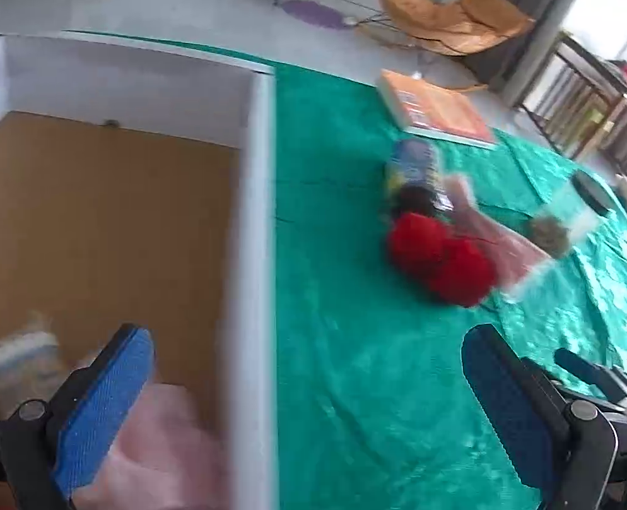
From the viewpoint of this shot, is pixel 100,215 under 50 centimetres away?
Yep
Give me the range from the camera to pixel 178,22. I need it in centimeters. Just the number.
166.6
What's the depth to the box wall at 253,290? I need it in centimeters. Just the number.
20.8
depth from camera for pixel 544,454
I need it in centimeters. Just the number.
6.5
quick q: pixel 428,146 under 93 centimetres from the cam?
Yep
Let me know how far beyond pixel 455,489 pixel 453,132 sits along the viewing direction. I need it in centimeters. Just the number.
31.4
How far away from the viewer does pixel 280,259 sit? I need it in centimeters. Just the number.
35.0
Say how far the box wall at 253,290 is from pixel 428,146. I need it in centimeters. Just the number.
33.8
